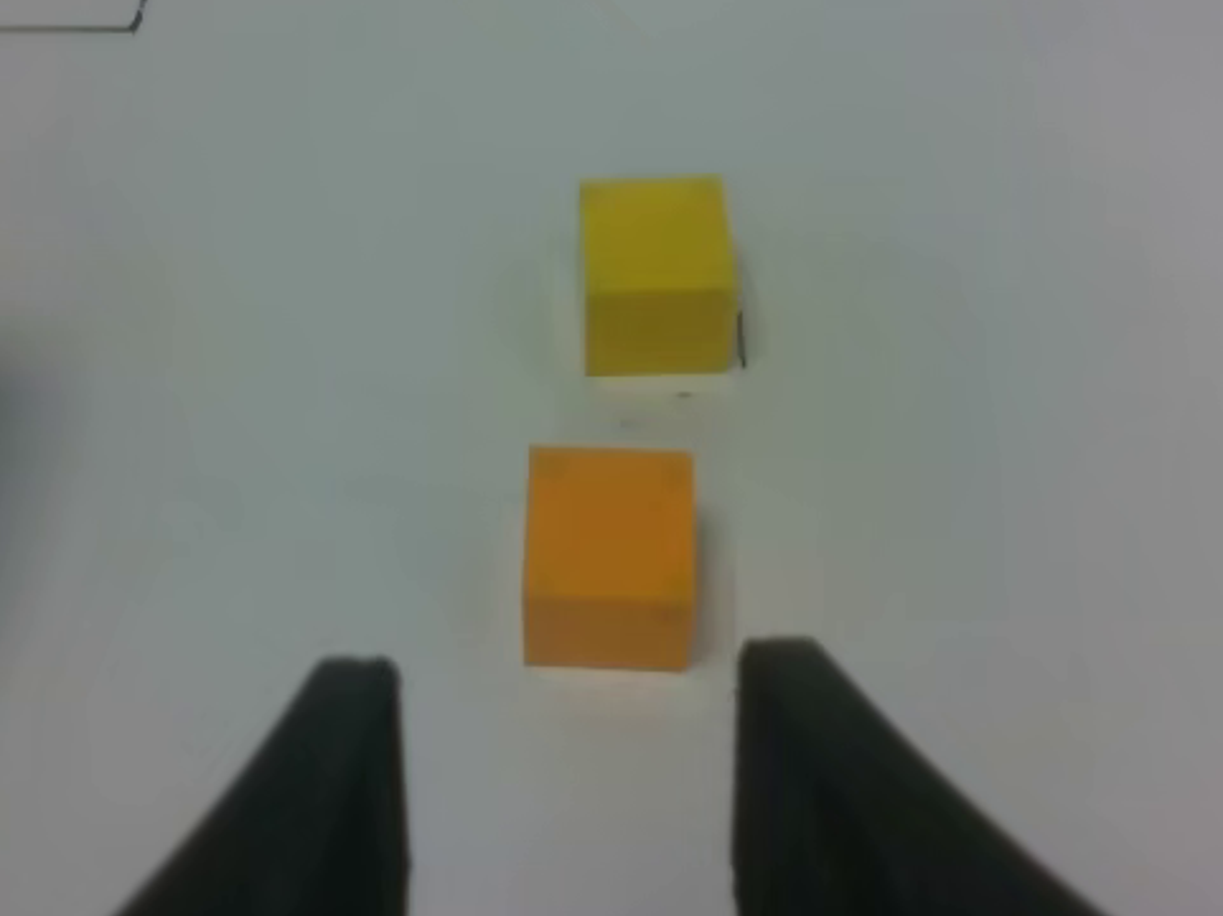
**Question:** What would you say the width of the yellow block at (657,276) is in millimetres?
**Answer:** 41

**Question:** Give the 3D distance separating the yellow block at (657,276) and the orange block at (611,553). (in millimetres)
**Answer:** 84

